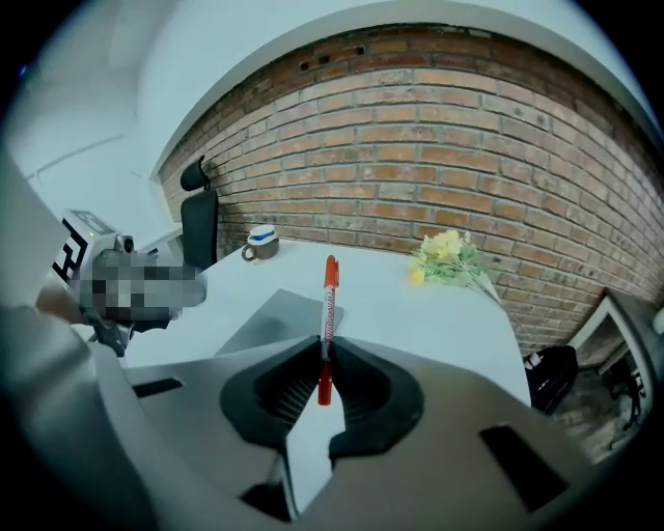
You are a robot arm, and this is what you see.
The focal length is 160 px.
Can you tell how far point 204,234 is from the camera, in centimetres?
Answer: ~73.5 cm
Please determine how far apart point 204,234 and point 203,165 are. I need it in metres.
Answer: ~0.498 m
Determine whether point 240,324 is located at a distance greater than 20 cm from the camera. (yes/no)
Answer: yes
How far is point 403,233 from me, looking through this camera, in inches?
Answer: ~19.5 in
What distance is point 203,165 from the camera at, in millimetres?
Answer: ~766 mm
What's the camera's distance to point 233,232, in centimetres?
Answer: ~94.5 cm
